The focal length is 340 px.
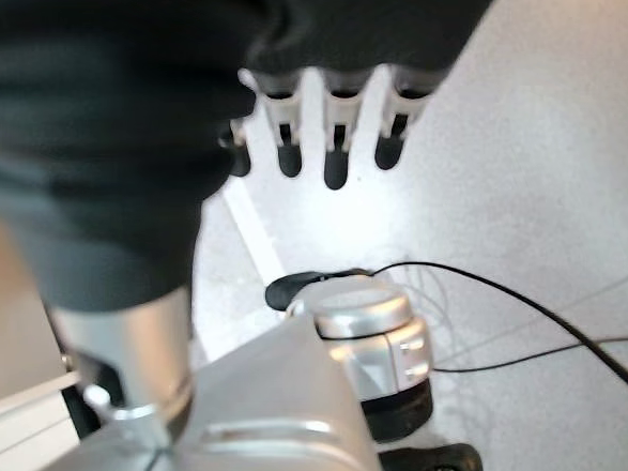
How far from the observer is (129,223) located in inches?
2.17

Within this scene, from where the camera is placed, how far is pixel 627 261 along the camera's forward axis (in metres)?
0.56

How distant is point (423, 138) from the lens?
2.056ft

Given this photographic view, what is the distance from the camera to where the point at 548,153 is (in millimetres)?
593

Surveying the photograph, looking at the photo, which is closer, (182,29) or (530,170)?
(182,29)

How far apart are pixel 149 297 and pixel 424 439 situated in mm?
643

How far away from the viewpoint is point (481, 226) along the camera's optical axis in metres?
0.60

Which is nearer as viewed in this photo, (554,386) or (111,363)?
(111,363)

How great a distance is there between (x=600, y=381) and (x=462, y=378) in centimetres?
20.3

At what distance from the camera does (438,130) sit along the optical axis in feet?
2.05

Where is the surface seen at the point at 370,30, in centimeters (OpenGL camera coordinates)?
(1.2, 4.3, -7.6)

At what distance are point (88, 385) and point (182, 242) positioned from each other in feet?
0.12

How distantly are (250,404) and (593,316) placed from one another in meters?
0.64

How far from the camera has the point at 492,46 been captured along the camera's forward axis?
0.62 m

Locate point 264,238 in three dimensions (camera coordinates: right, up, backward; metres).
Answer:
(-0.093, -0.005, -0.634)

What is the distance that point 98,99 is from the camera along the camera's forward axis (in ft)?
0.15

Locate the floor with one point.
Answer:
(520, 176)

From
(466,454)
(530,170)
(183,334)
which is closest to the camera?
(183,334)
